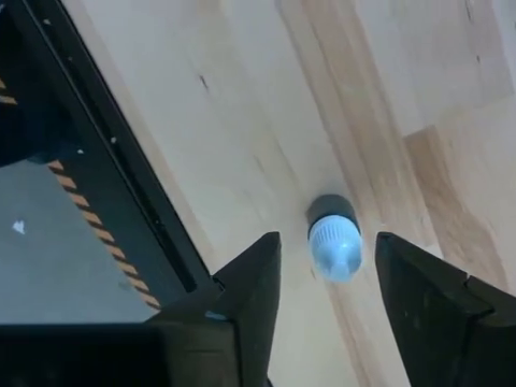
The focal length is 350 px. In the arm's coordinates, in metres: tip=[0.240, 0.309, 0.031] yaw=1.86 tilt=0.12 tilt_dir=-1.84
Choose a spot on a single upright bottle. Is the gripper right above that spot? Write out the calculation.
Single upright bottle: pixel (335, 247)
Where the gripper would land: (337, 252)
Gap right in the picture ~ -0.001 m
Gap up in the picture ~ 0.004 m
Picture right, in the arm's axes = (cos(yaw), sin(yaw)) = (cos(1.86), sin(1.86)) = (-0.285, 0.958)
Picture up, in the arm's axes = (-sin(yaw), cos(yaw)) = (-0.958, -0.285)
Move = gap right * picture right + gap up * picture up = -0.001 * (-0.285, 0.958) + 0.004 * (-0.958, -0.285) = (-0.004, -0.002) m
Target = tip + move = (0.240, 0.309) + (-0.004, -0.002) = (0.236, 0.307) m
Length of the move = sqrt((-0.004)**2 + (-0.002)**2) = 0.004 m
Lined up (within 0.02 m)? 0.004 < 0.02, so yes
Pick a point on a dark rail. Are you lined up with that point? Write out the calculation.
Dark rail: pixel (123, 161)
Where the gripper would land: (337, 252)
Gap right in the picture ~ -0.087 m
Gap up in the picture ~ 0.021 m
Picture right, in the arm's axes = (cos(yaw), sin(yaw)) = (cos(1.86), sin(1.86)) = (-0.285, 0.958)
Picture up, in the arm's axes = (-sin(yaw), cos(yaw)) = (-0.958, -0.285)
Move = gap right * picture right + gap up * picture up = -0.087 * (-0.285, 0.958) + 0.021 * (-0.958, -0.285) = (0.005, -0.089) m
Target = tip + move = (0.240, 0.309) + (0.005, -0.089) = (0.245, 0.220) m
Length of the move = sqrt(0.005**2 + (-0.089)**2) = 0.089 m
Lined up (within 0.02 m)? 0.089 >= 0.02, so no
